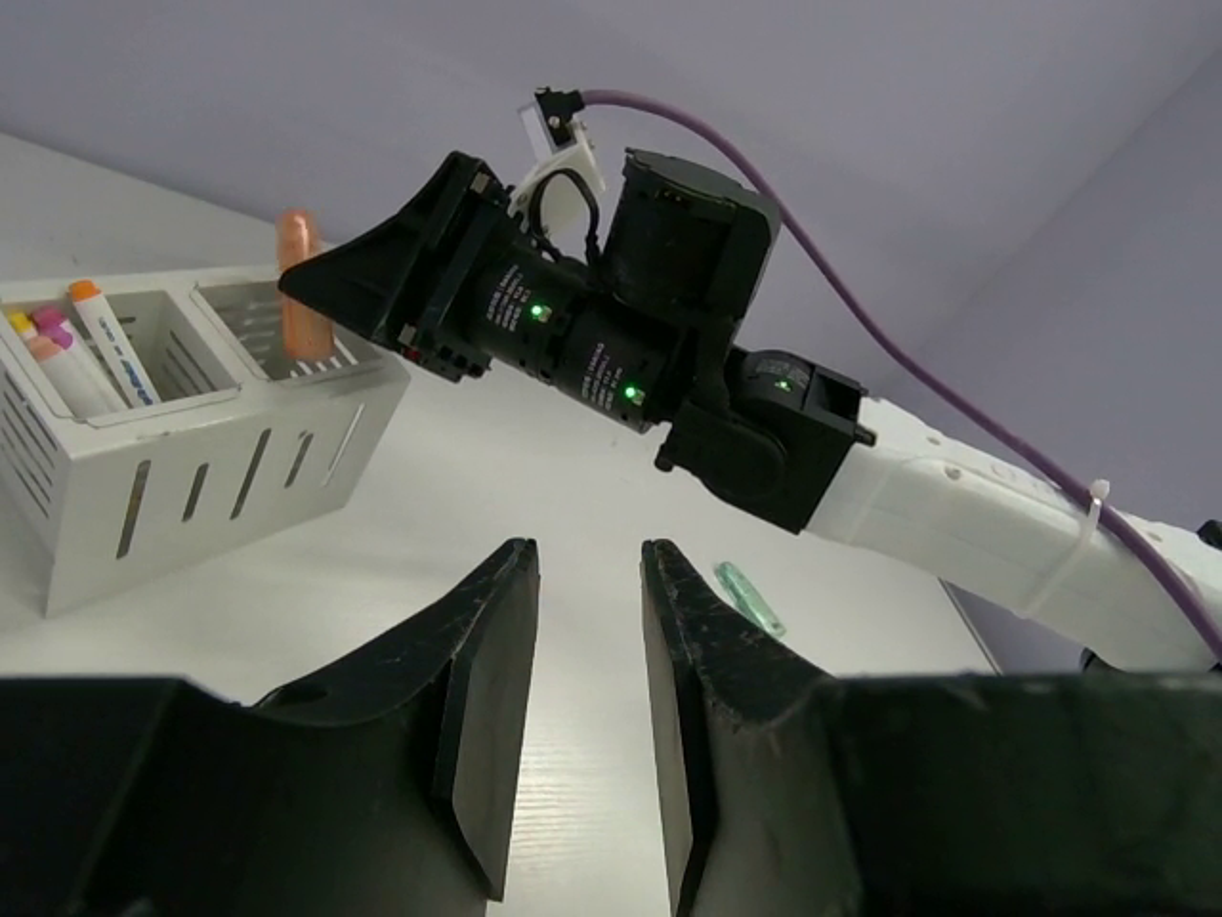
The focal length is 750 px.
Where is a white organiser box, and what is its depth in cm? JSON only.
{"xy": [256, 444], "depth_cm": 38.8}
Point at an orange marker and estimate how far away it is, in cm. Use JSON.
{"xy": [308, 333], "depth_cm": 42.1}
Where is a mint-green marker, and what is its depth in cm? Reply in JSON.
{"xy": [757, 602], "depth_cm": 67.4}
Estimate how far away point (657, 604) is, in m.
0.106
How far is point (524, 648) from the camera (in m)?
0.128
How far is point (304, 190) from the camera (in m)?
0.695
